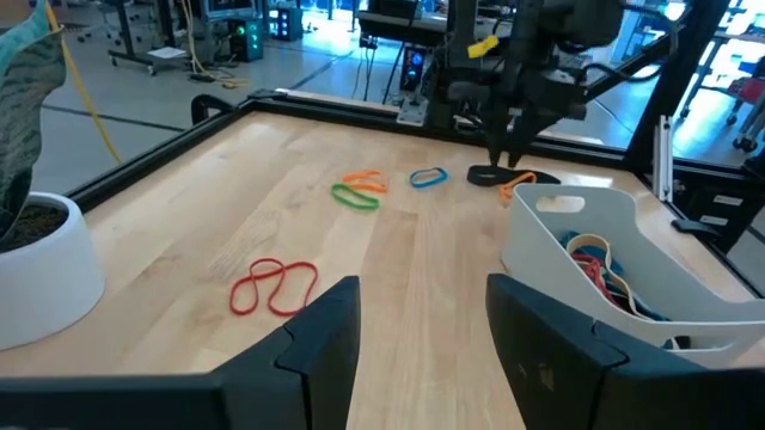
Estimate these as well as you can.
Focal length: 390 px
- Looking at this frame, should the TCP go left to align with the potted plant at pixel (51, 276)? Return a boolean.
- true
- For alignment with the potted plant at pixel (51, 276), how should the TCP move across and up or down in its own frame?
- It's 0.239 metres to the left and 0.071 metres down.
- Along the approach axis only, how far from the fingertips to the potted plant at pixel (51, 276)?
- 0.135 metres ahead.
